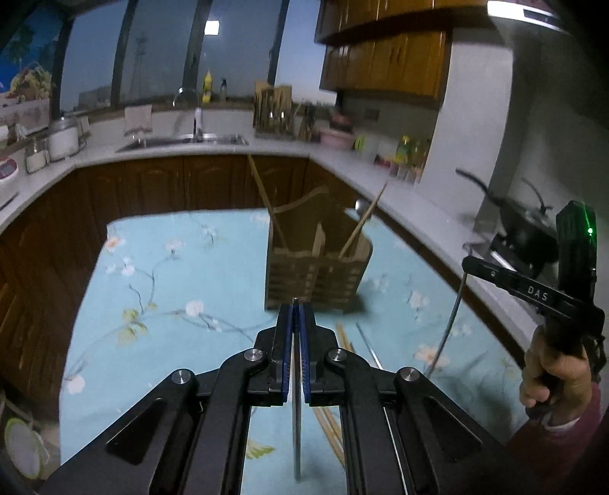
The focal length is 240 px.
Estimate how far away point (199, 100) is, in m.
1.34
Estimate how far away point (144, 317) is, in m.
0.30
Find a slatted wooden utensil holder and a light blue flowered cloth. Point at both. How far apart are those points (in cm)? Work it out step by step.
Slatted wooden utensil holder: at (307, 270), depth ≈ 32.8 cm
Light blue flowered cloth: at (174, 296), depth ≈ 35.4 cm
Gap across the image ≈ 22.5 cm
Depth gap = 35.4 − 32.8 = 2.6 cm
Distance = √(gap across the image² + depth gap²) = √(22.5² + 2.6²) = 22.6 cm
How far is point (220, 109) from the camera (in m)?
1.43
